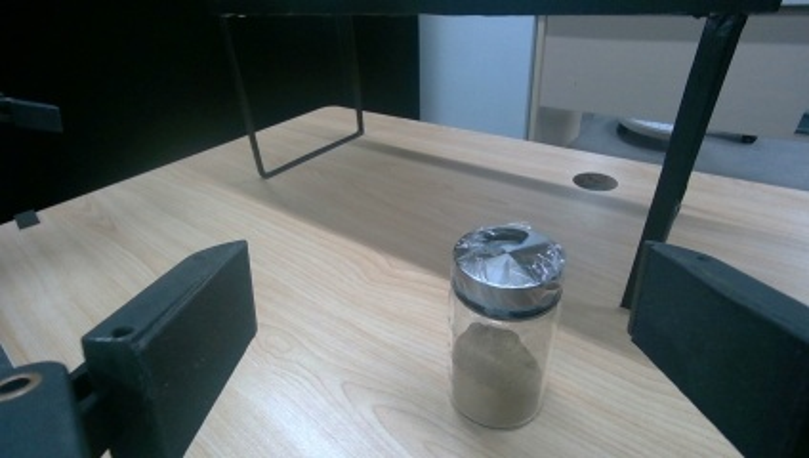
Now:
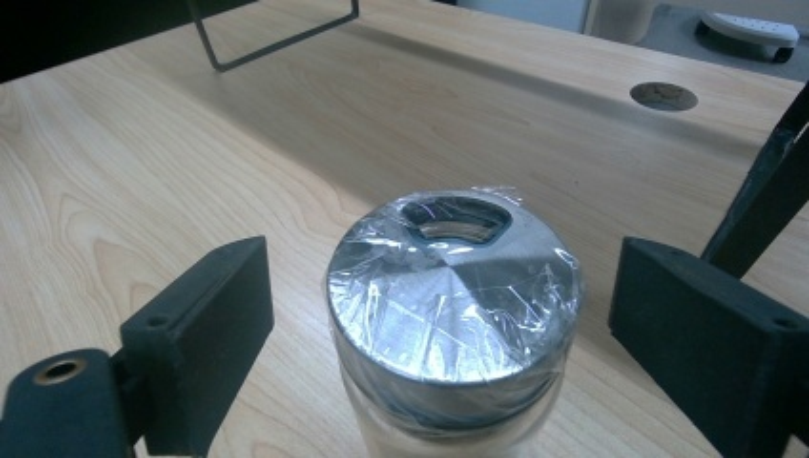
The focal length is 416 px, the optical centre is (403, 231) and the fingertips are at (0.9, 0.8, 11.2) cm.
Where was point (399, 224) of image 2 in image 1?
[480, 240]
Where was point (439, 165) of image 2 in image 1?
[452, 234]
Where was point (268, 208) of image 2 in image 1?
[336, 270]
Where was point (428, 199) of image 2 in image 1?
[490, 228]
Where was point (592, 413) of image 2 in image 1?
[579, 366]
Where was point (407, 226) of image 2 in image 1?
[484, 240]
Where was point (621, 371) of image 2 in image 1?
[597, 344]
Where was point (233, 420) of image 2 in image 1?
[354, 395]
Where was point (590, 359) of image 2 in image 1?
[571, 338]
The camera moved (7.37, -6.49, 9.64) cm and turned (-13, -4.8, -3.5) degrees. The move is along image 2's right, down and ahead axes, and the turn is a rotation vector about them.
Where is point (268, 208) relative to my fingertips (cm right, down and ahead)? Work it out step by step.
In image 1: (336, 270)
Lens distortion: small
Corrected for the turn = (336, 270) rotated by (13, 4.8, 3.5) degrees = (372, 172)
Shift in x = 372 − 268 = 104 px
Pixels from centre = 372 − 403 = -31 px
Depth = (focal length × move right − pixels from centre × move ahead) / shift = (416 × 7.37 − (-31) × 9.64) / 104 = (3065.92 − (-298.84)) / 104 = 3364.76 / 104 = 32.4 cm
Right of the camera = (x − centre x) × depth / focal length = (268 − 403) × 32.4 / 416 = -10.5 cm
Down from the camera = (y − centre y) × depth / focal length = (208 − 231) × 32.4 / 416 = -1.8 cm
From the fingertips = (right, down, depth) − fingertips = (-10.5, -1.8, 32.4) − (0.9, 0.8, 11.2) = (-11.4, -2.6, 21.2) cm
Is that point where the fingertips would close? no
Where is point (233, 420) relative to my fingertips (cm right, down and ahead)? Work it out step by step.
In image 1: (354, 395)
Lens distortion: small
Corrected for the turn = (354, 395) rotated by (13, 4.8, 3.5) degrees = (385, 291)
Shift in x = 385 − 233 = 152 px
Pixels from centre = 385 − 403 = -18 px
Depth = (focal length × move right − pixels from centre × move ahead) / shift = (416 × 7.37 − (-18) × 9.64) / 152 = (3065.92 − (-173.52)) / 152 = 3239.44 / 152 = 21.3 cm
Right of the camera ≈ -8.8 cm
Down from the camera ≈ 9.8 cm
From the fingertips = (right, down, depth) − fingertips = (-8.8, 9.8, 21.3) − (0.9, 0.8, 11.2) = (-9.7, 9.0, 10.1) cm
Is that point where the fingertips would close? no
